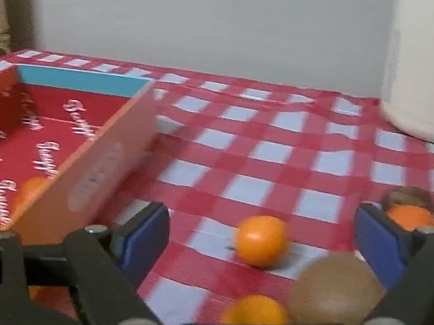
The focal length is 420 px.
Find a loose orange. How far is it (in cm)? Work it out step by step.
Position in the image: (261, 240)
Edges: (233, 242), (290, 242)
Apparent size = 290 - 233 = 57 px
Actual size ≈ 3.4 cm
Depth = focal length · actual size / apparent size = 420 · 3.4 / 57 = 25.1 cm
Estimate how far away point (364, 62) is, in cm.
53.0
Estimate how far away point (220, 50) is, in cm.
58.5
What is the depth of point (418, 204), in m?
0.271
